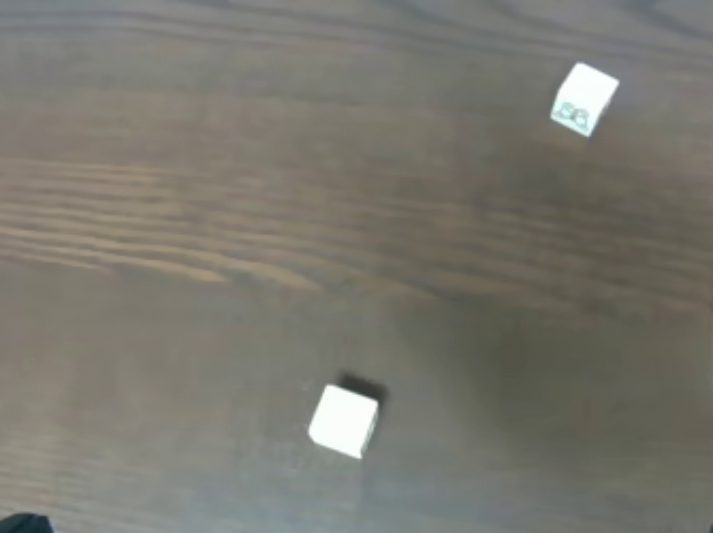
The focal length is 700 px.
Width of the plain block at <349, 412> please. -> My estimate is 3.3 centimeters.
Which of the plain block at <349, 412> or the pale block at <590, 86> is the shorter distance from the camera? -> The plain block, it seems.
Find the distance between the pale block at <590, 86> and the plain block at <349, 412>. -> Roughly 26.3 centimeters in a straight line.
